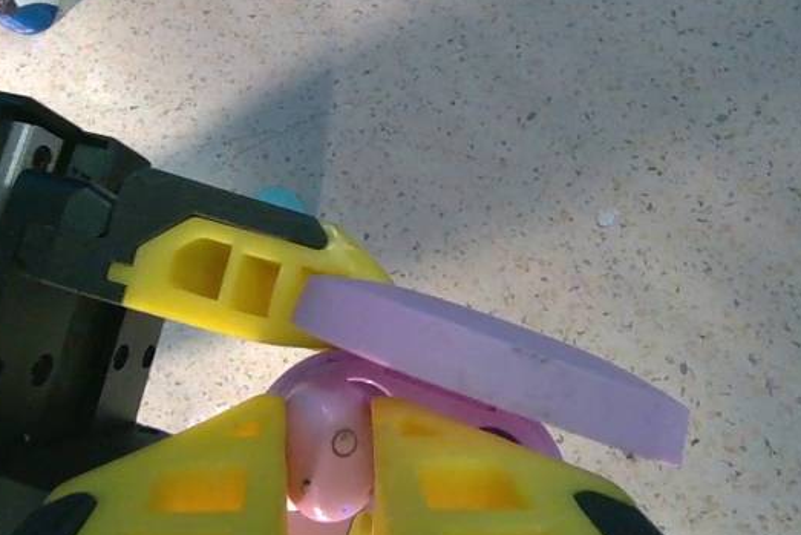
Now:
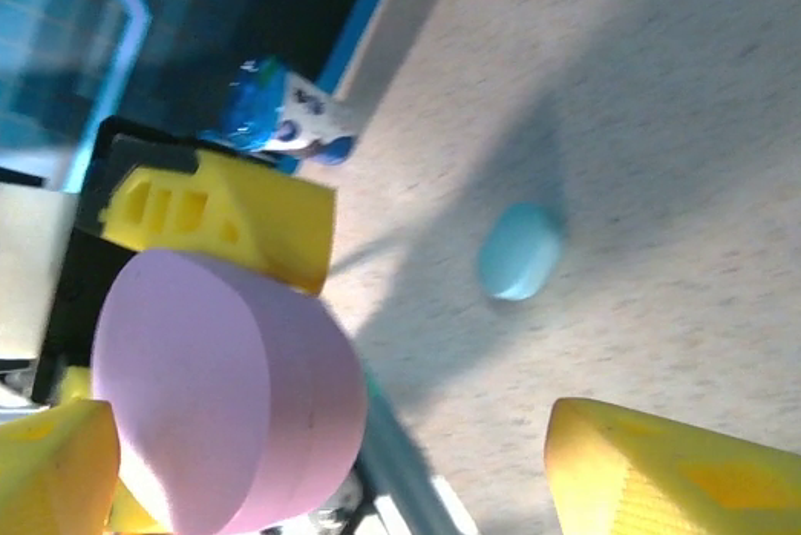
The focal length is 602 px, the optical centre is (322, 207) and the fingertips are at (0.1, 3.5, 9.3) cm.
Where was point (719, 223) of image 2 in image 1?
[466, 272]
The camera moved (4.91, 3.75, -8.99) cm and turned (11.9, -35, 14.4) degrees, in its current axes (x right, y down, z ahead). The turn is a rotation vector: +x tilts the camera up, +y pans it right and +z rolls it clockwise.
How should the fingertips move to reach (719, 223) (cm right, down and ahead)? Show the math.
Match in image 1: (466, 272)
Lens distortion: small
With the camera's turn undone = (466, 272) rotated by (-11.9, 35, -14.4) degrees = (1067, 348)
Parallax in x = 1067 - 719 = 348 px
Pixels from centre = 1067 - 322 = 745 px
Depth = (focal length × move right - pixels from centre × move ahead) / parallax = (602 × 4.91 - 745 × (-8.99)) / 348 = (2955.82 - (-6697.55)) / 348 = 9653.37 / 348 = 27.7 cm
Right of the camera ≈ 18.5 cm
Down from the camera ≈ 0.7 cm
Offset = (right, down, depth) - fingertips = (18.5, 0.7, 27.7) - (0.1, 3.5, 9.3) = (18.4, -2.8, 18.4) cm
Would closing now pinch that exact spot? no
